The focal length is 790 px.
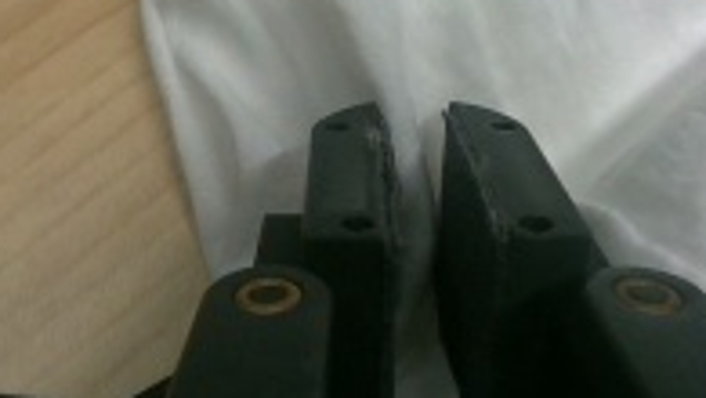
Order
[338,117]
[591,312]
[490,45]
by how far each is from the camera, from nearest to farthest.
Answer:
[591,312], [338,117], [490,45]

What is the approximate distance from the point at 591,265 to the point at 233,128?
2.90 inches

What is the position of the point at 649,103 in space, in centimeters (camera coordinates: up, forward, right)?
(1.9, 15.2, 5.8)

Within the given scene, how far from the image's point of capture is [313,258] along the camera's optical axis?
7.9 centimetres

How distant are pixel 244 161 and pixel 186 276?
0.073 ft

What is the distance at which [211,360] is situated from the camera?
0.215 ft

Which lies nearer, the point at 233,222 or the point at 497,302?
the point at 497,302

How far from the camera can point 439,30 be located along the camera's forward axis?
0.454 feet

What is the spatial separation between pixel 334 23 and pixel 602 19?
6.4 centimetres

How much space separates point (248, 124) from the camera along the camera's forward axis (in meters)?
0.13

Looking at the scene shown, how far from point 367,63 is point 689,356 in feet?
0.23

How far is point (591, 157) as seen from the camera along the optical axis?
0.478ft

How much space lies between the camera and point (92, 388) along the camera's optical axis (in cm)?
13.7

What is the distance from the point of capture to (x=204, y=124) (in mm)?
138

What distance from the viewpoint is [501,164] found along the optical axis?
0.293 feet

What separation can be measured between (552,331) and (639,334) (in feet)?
0.04

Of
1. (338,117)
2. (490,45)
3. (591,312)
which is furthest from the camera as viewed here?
(490,45)

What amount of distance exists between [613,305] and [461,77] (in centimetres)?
7.4

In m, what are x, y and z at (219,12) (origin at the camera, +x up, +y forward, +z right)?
(0.034, 0.142, -0.025)

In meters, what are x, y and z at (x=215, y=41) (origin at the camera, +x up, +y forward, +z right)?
(0.029, 0.142, -0.025)

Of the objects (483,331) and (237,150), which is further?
(237,150)

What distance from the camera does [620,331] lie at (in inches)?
2.68
